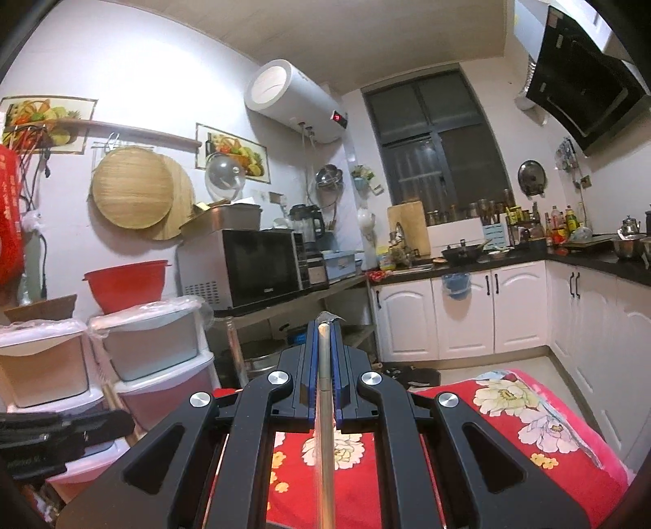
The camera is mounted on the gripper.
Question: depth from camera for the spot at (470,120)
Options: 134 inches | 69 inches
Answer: 69 inches

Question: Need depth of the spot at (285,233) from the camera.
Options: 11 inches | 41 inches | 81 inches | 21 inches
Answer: 41 inches

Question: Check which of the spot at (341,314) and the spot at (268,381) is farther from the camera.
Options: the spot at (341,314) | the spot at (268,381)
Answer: the spot at (341,314)

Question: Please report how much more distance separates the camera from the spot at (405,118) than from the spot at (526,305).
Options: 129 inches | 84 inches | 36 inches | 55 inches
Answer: 36 inches

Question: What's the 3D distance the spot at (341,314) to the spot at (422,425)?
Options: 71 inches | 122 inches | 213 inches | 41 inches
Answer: 71 inches

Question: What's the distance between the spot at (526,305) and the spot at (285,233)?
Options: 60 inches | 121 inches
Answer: 60 inches

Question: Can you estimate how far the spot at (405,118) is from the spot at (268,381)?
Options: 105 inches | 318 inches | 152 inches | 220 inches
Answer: 105 inches

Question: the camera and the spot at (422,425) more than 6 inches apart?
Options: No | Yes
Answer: No

